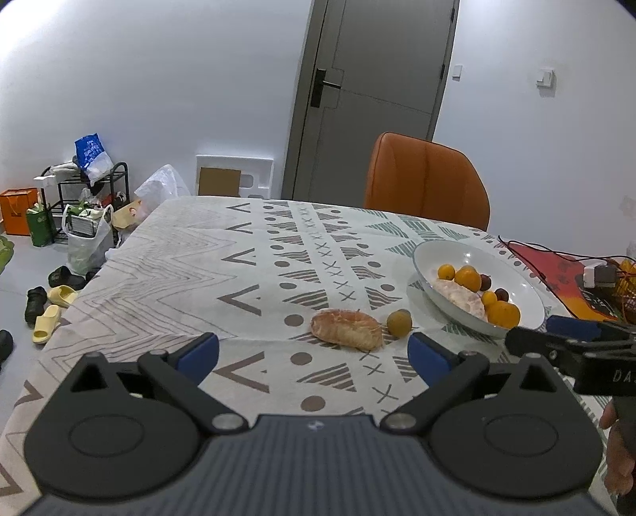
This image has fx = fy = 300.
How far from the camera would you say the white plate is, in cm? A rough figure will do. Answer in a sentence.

I'd estimate 38 centimeters.

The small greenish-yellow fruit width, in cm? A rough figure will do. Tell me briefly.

Probably around 3 centimeters.

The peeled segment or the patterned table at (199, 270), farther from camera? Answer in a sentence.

It would be the patterned table.

